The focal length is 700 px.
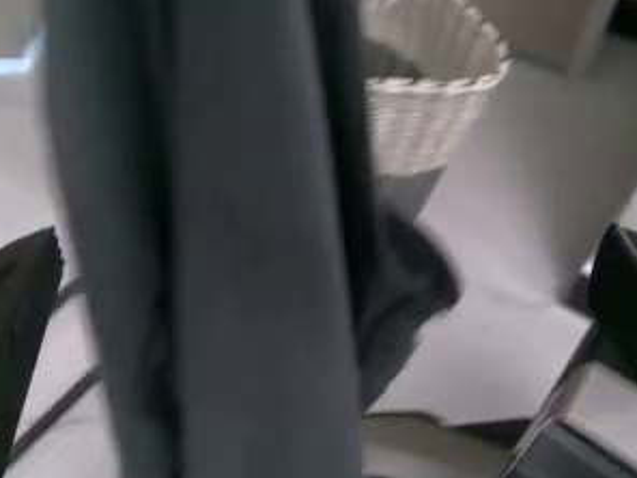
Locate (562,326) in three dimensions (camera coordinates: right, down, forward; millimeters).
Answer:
(388, 141, 1131)

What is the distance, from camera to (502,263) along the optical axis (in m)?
1.20

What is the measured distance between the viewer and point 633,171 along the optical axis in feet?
4.47

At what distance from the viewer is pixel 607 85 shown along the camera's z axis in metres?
1.52

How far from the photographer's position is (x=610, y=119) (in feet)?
4.78

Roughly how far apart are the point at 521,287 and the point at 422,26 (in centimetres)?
47.1

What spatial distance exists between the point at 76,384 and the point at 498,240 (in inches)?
29.24

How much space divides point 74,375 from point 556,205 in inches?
34.90

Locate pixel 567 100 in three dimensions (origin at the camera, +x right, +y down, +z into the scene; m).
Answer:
(0.512, -0.285, 1.490)

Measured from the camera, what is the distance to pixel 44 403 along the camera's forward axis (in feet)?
3.25

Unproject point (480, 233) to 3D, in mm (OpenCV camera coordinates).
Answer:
(283, -7, 1243)

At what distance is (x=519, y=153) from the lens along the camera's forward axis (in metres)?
1.38

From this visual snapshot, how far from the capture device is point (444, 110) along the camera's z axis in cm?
80.4

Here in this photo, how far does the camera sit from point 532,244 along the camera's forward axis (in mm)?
1233

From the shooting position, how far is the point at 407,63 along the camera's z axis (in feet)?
3.30

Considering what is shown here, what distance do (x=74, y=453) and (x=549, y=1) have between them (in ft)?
4.04
